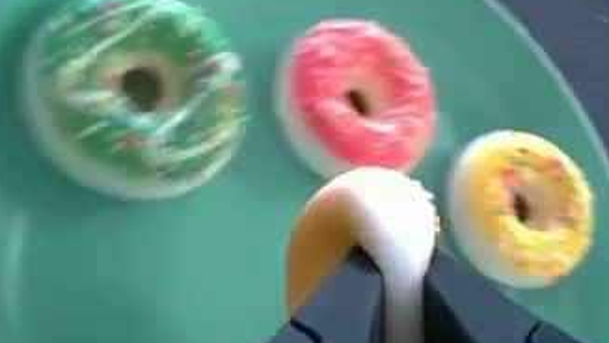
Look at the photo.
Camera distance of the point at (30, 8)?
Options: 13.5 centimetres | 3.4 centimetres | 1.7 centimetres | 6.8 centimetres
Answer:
13.5 centimetres
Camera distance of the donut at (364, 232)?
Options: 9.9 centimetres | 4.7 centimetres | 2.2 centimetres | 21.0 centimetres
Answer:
9.9 centimetres
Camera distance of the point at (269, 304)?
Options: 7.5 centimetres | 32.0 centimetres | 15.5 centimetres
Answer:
15.5 centimetres
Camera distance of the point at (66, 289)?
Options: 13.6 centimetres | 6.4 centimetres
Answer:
13.6 centimetres
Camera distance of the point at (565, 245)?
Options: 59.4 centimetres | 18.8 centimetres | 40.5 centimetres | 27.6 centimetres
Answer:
18.8 centimetres
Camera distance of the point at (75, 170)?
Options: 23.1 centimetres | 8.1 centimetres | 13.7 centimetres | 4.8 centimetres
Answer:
13.7 centimetres
